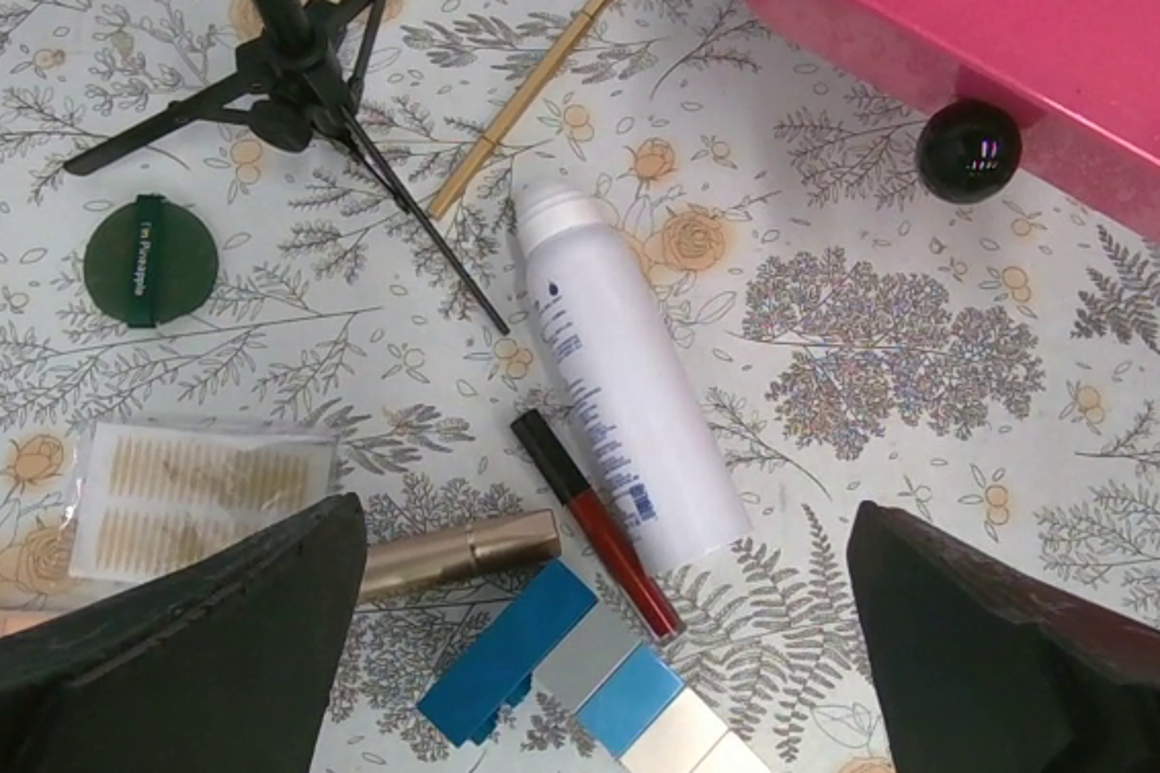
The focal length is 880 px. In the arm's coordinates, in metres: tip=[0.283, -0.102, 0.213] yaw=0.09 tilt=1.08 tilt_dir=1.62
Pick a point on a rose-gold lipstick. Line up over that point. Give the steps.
Rose-gold lipstick: at (460, 552)
Where the gripper would land: (570, 561)
Gap right in the picture: about -0.040 m
Gap up in the picture: about 0.005 m
Picture right, in the arm's axes = (cos(yaw), sin(yaw)) = (cos(0.09), sin(0.09)) = (0.996, 0.090)
Picture up, in the arm's axes = (-sin(yaw), cos(yaw)) = (-0.090, 0.996)
Move = gap right * picture right + gap up * picture up = -0.040 * (0.996, 0.090) + 0.005 * (-0.090, 0.996) = (-0.040, 0.001) m
Target = tip + move = (0.283, -0.102) + (-0.040, 0.001) = (0.243, -0.101) m
Length of the move = sqrt((-0.040)^2 + 0.001^2) = 0.040 m
Lined up before moving (within 0.02 m)? 0.040 >= 0.02, so no
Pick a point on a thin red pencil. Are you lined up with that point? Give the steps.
Thin red pencil: at (593, 523)
Where the gripper would land: (570, 561)
Gap right in the picture: about 0.010 m
Gap up in the picture: about 0.016 m
Picture right, in the arm's axes = (cos(yaw), sin(yaw)) = (cos(0.09), sin(0.09)) = (0.996, 0.090)
Picture up, in the arm's axes = (-sin(yaw), cos(yaw)) = (-0.090, 0.996)
Move = gap right * picture right + gap up * picture up = 0.010 * (0.996, 0.090) + 0.016 * (-0.090, 0.996) = (0.009, 0.017) m
Target = tip + move = (0.283, -0.102) + (0.009, 0.017) = (0.292, -0.085) m
Length of the move = sqrt(0.009^2 + 0.017^2) = 0.019 m
Lined up (within 0.02 m)? 0.019 < 0.02, so yes
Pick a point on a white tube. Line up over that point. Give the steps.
White tube: at (628, 396)
Where the gripper would land: (570, 561)
Gap right in the picture: about 0.020 m
Gap up in the picture: about 0.059 m
Picture right, in the arm's axes = (cos(yaw), sin(yaw)) = (cos(0.09), sin(0.09)) = (0.996, 0.090)
Picture up, in the arm's axes = (-sin(yaw), cos(yaw)) = (-0.090, 0.996)
Move = gap right * picture right + gap up * picture up = 0.020 * (0.996, 0.090) + 0.059 * (-0.090, 0.996) = (0.015, 0.061) m
Target = tip + move = (0.283, -0.102) + (0.015, 0.061) = (0.298, -0.041) m
Length of the move = sqrt(0.015^2 + 0.061^2) = 0.063 m
Lined up before moving (within 0.02 m)? 0.063 >= 0.02, so no
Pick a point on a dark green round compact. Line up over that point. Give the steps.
Dark green round compact: at (146, 257)
Where the gripper would land: (570, 561)
Gap right in the picture: about -0.166 m
Gap up in the picture: about 0.117 m
Picture right, in the arm's axes = (cos(yaw), sin(yaw)) = (cos(0.09), sin(0.09)) = (0.996, 0.090)
Picture up, in the arm's axes = (-sin(yaw), cos(yaw)) = (-0.090, 0.996)
Move = gap right * picture right + gap up * picture up = -0.166 * (0.996, 0.090) + 0.117 * (-0.090, 0.996) = (-0.176, 0.102) m
Target = tip + move = (0.283, -0.102) + (-0.176, 0.102) = (0.107, 0.000) m
Length of the move = sqrt((-0.176)^2 + 0.102^2) = 0.203 m
Lined up before moving (within 0.02 m)? 0.203 >= 0.02, so no
